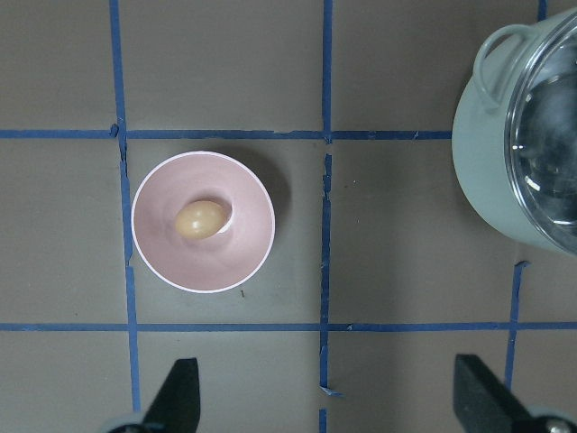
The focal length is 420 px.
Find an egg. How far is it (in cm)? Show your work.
Position in the image: (200, 219)
Opposite edges: (176, 220), (226, 220)
Size in pixels = 226 - 176 = 50 px
Physical size ~ 5.6 cm
Depth = focal length * physical size / size in pixels = 420 * 5.6 / 50 = 47.0 cm
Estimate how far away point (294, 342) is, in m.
0.528
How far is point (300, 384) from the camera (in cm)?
53.7
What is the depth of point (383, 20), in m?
0.468
